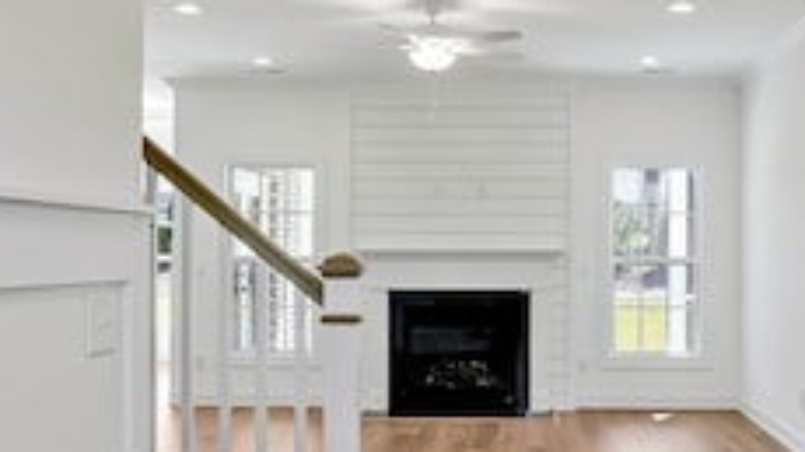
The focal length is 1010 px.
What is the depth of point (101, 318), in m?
1.89
